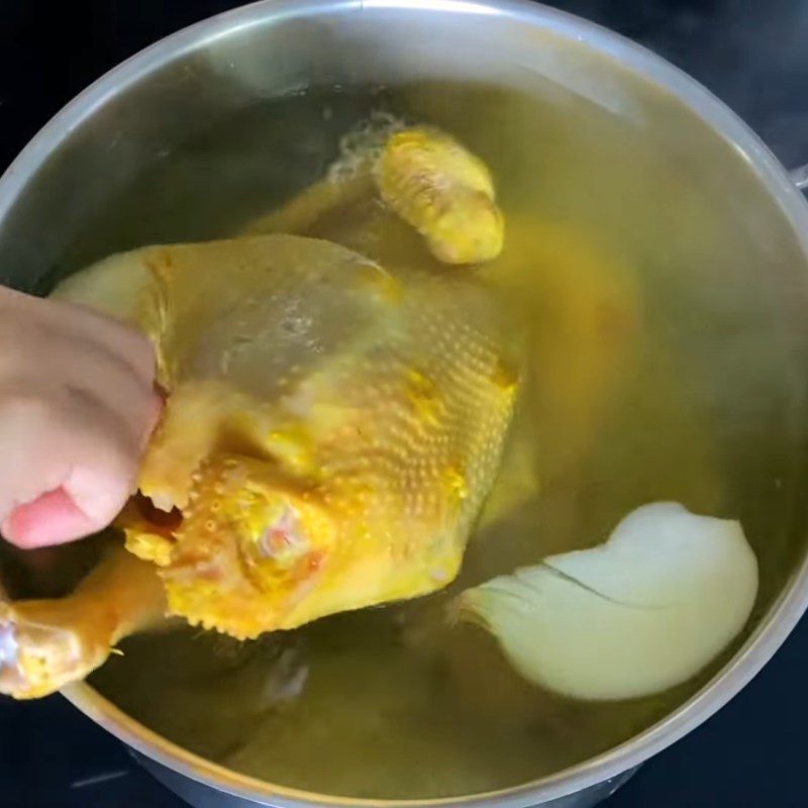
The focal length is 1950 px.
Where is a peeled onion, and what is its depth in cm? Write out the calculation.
Location: (624, 605)
Edge pixels: (499, 641), (755, 569)
Span in the image = sqrt((755 - 499)^2 + (641 - 569)^2) = 266 px
Actual span ≈ 8.0 cm
Distance = focal length * actual span / span in the image = 1950 * 8.0 / 266 = 58.6 cm
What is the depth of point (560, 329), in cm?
63.3
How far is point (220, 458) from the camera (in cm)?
51.9
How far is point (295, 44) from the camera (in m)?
0.66
